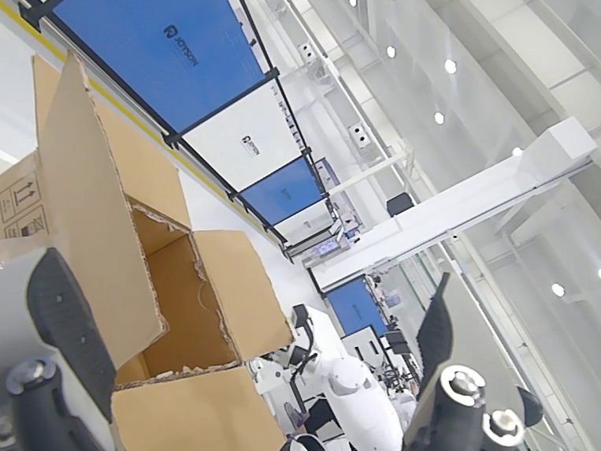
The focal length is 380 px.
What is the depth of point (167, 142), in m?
3.341
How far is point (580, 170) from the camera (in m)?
4.805
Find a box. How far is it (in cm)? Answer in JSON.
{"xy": [184, 304], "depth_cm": 54.9}
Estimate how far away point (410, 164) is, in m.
7.025
